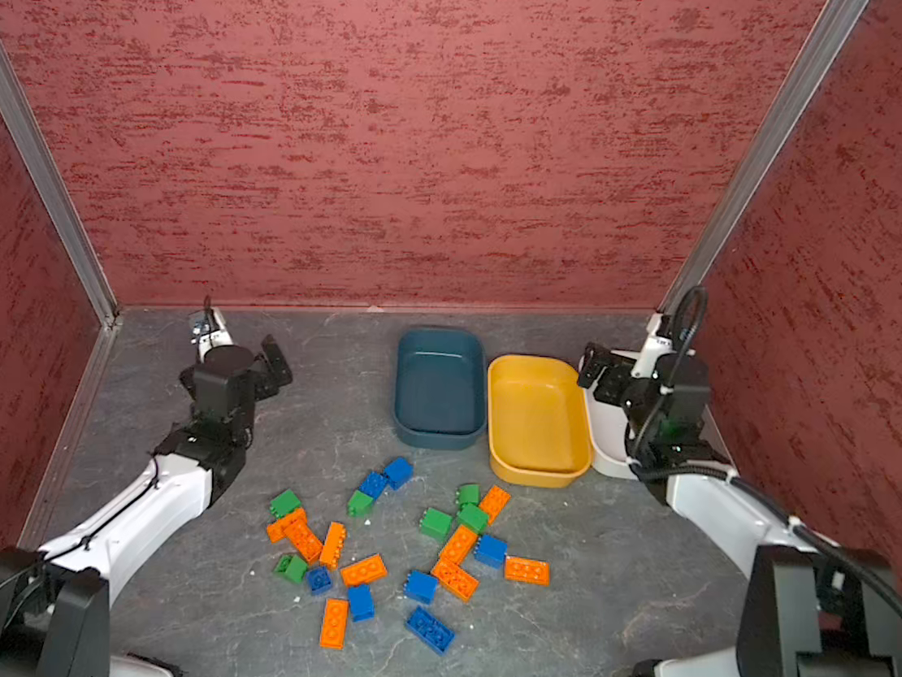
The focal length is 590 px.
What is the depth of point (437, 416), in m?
1.060
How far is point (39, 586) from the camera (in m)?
0.470
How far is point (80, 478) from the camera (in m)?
0.999
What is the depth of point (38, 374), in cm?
102.4
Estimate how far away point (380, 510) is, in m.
0.955
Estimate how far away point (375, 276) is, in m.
1.197
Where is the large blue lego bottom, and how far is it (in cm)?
(421, 622), 84.6 cm
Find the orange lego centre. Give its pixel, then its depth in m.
(356, 575), 0.883 m
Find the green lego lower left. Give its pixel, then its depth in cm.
(292, 565), 87.0 cm
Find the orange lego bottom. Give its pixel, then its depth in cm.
(334, 618), 84.3 cm
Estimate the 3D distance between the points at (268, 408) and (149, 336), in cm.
31.9
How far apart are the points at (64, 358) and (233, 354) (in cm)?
60.9
